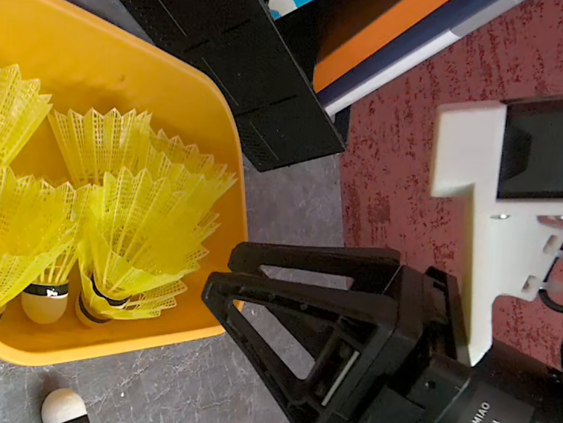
Which is nearer to us in this shot, the point at (x=518, y=243) or the point at (x=506, y=58)?
Answer:
The point at (x=518, y=243) is nearer.
If I'm looking through this camera, how far away is the point at (x=361, y=40)?
Answer:
About 0.456m.
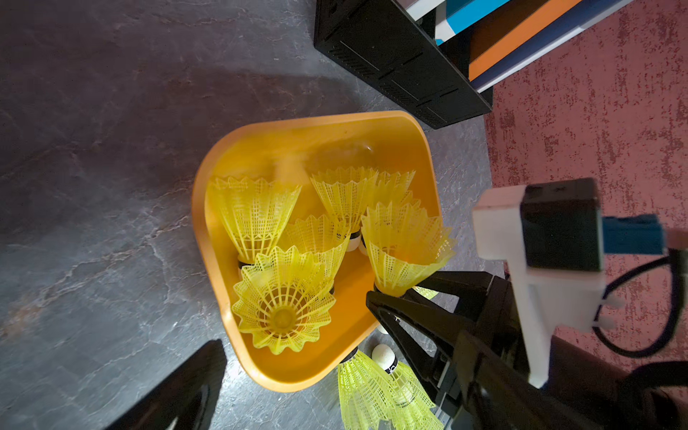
Which is nearer to us in this shot, the point at (x=165, y=147) or the point at (x=457, y=14)?
Answer:
The point at (x=165, y=147) is nearer.
If I'm looking through this camera, how far away is the point at (x=342, y=406)?
Answer:
About 0.237m.
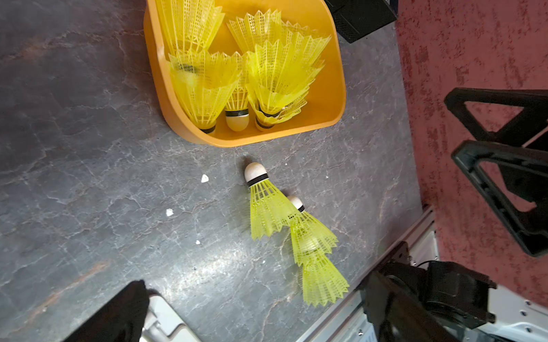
Which is nearer to us in this shot, the point at (x=4, y=289) or the point at (x=319, y=168)?
Answer:
The point at (x=4, y=289) is nearer.
If I'm looking through this camera, how far away is the point at (x=439, y=15)?
Answer:
About 0.598m.
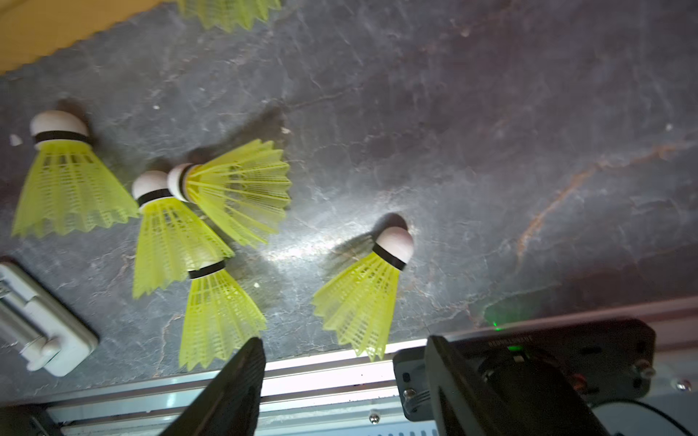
Which is nearer to us in this shot, the point at (x=179, y=185) or the point at (x=289, y=233)?
Answer:
The point at (x=179, y=185) is nearer.
If I'm looking through this camera, how far away is the point at (x=304, y=204)?
Answer:
About 0.191m.
